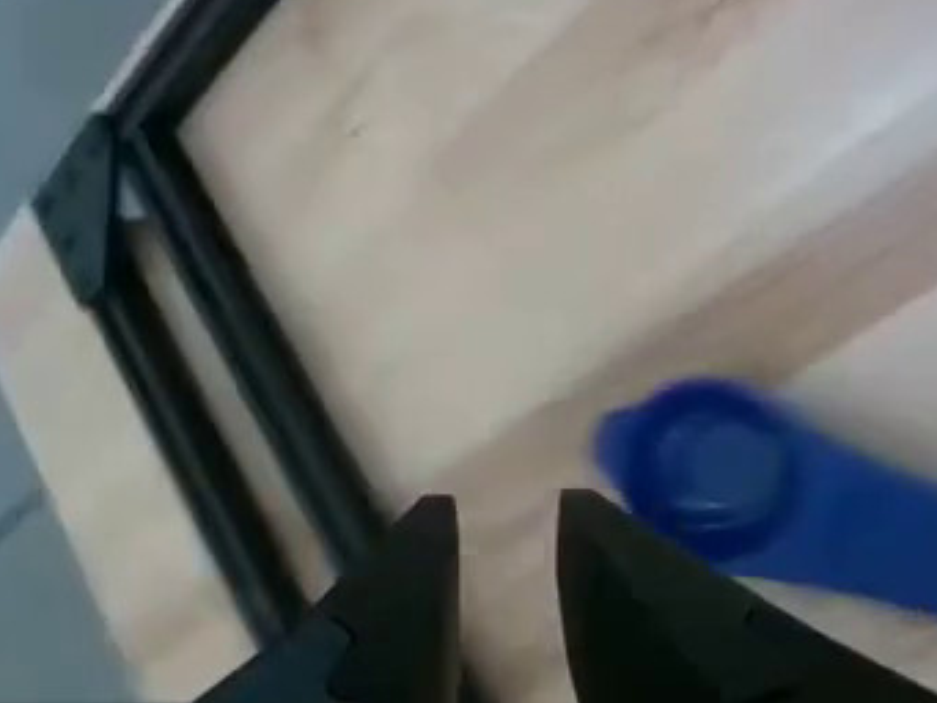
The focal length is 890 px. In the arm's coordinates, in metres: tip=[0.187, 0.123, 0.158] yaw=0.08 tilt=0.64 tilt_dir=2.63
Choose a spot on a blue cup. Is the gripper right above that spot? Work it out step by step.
Blue cup: at (825, 512)
Going straight down, the gripper lands at: (761, 442)
Error right in the image ≈ 0.018 m
Error up in the image ≈ -0.017 m
Image right, in the arm's axes = (cos(yaw), sin(yaw)) = (cos(0.08), sin(0.08)) = (0.997, 0.080)
Image up, in the arm's axes = (-sin(yaw), cos(yaw)) = (-0.080, 0.997)
Move = error right × image right + error up × image up = 0.018 × (0.997, 0.080) + (-0.017) × (-0.080, 0.997) = (0.019, -0.016) m
Goal = tip + move = (0.187, 0.123) + (0.019, -0.016) = (0.206, 0.107) m
Distance to move = √(0.019² + (-0.016)²) = 0.025 m
Lined up (within 0.02 m)? 0.025 ≥ 0.02, so no
